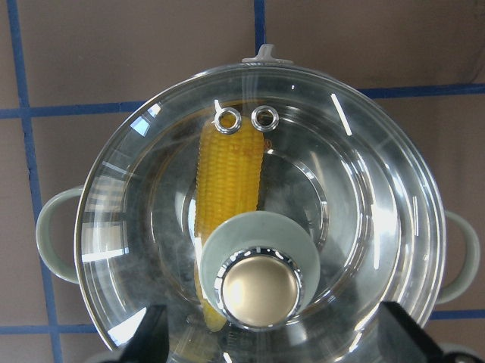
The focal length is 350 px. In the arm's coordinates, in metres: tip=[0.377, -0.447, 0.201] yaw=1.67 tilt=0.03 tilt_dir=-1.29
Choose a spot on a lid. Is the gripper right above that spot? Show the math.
Lid: pixel (283, 140)
Spot straight below the gripper: (270, 301)
Gap right in the picture ≈ 0.018 m
Gap up in the picture ≈ 0.080 m
Picture right, in the arm's axes = (cos(yaw), sin(yaw)) = (cos(1.67), sin(1.67)) = (-0.099, 0.995)
Picture up, in the arm's axes = (-sin(yaw), cos(yaw)) = (-0.995, -0.099)
Move = gap right · picture right + gap up · picture up = 0.018 · (-0.099, 0.995) + 0.080 · (-0.995, -0.099) = (-0.081, 0.010) m
Target = tip + move = (0.377, -0.447) + (-0.081, 0.010) = (0.296, -0.437) m
Distance to move = √((-0.081)² + 0.010²) = 0.082 m
Lined up (within 0.02 m)? 0.082 ≥ 0.02, so no
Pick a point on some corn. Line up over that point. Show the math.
Corn: pixel (229, 158)
Spot straight below the gripper: (270, 301)
Gap right in the picture ≈ -0.026 m
Gap up in the picture ≈ 0.067 m
Picture right, in the arm's axes = (cos(yaw), sin(yaw)) = (cos(1.67), sin(1.67)) = (-0.099, 0.995)
Picture up, in the arm's axes = (-sin(yaw), cos(yaw)) = (-0.995, -0.099)
Move = gap right · picture right + gap up · picture up = -0.026 · (-0.099, 0.995) + 0.067 · (-0.995, -0.099) = (-0.064, -0.033) m
Target = tip + move = (0.377, -0.447) + (-0.064, -0.033) = (0.313, -0.480) m
Distance to move = √((-0.064)² + (-0.033)²) = 0.072 m
Lined up before the move (within 0.02 m)? 0.072 ≥ 0.02, so no
